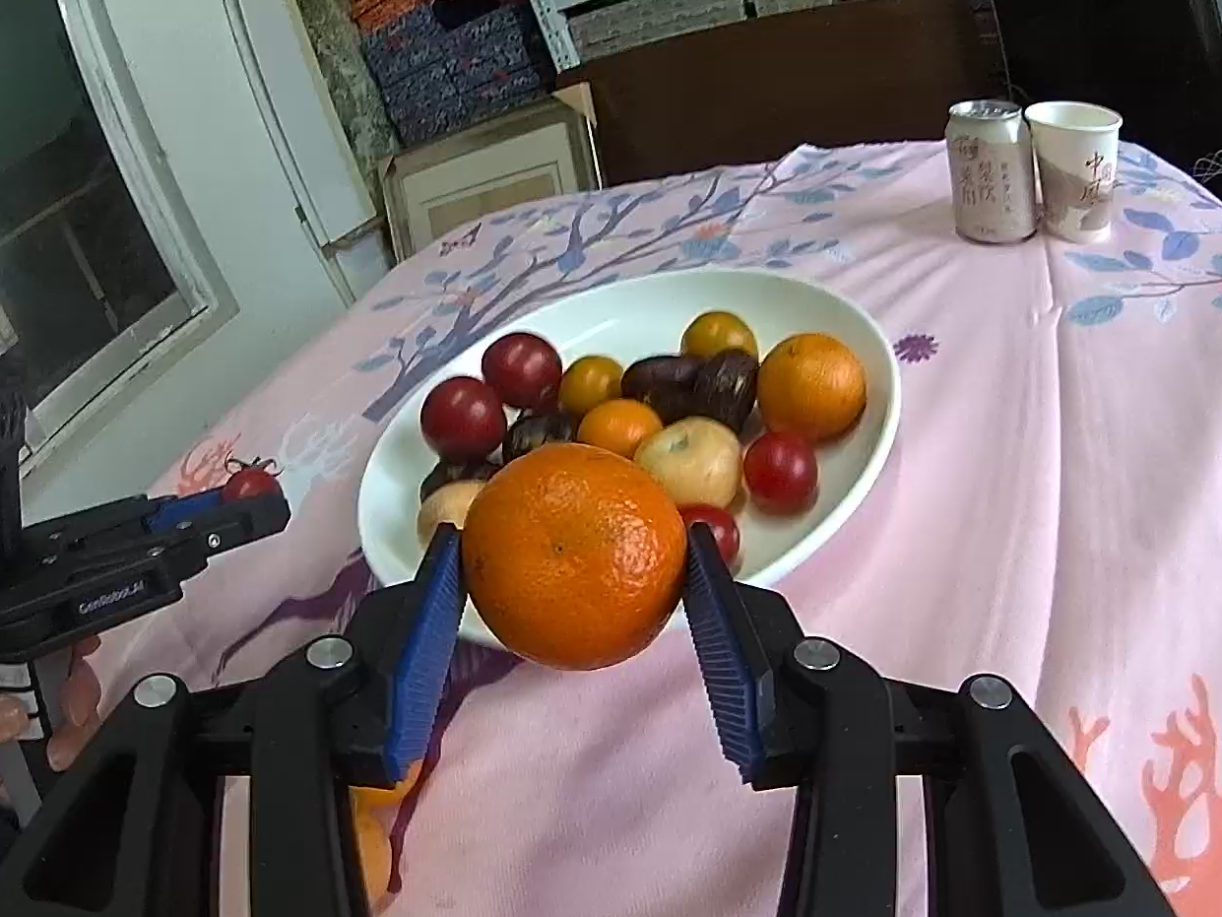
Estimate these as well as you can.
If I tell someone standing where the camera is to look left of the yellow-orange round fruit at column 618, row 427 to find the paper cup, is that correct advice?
No
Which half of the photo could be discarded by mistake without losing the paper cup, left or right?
Left
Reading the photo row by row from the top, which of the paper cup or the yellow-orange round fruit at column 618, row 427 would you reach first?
The paper cup
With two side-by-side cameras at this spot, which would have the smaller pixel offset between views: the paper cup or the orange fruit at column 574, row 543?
The paper cup
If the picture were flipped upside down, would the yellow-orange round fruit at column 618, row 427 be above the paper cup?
Yes
